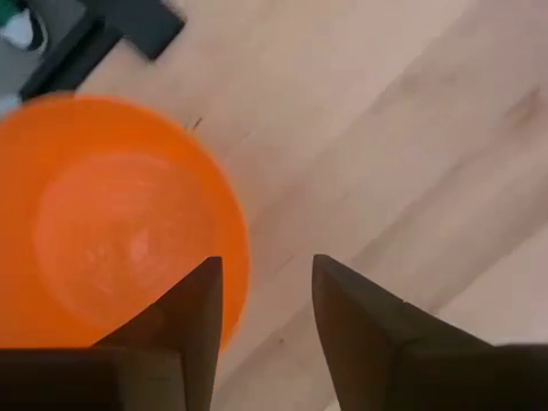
Depth estimate for pixel column 66, row 244, please. Answer in centimetres. Leave out the unit. 16.8
distance from camera to pixel column 148, row 220? Answer in centimetres. Leave out the unit. 17.0
Of pixel column 268, row 299 and pixel column 408, row 367, which is a longer way from the camera? pixel column 268, row 299
Next, the distance between pixel column 148, row 220 and pixel column 268, row 299. Answer in centimetres. Leave out the unit. 6.8
Need depth of pixel column 184, row 180 from the camera. Answer in centimetres. Leave out the unit. 16.9
So how far away from us is pixel column 379, row 27 in this picture? Answer in centimetres. Leave out the unit. 17.0
Guess how far pixel column 402, row 188 is from the lens. Answer in centimetres. Leave out the unit. 17.7
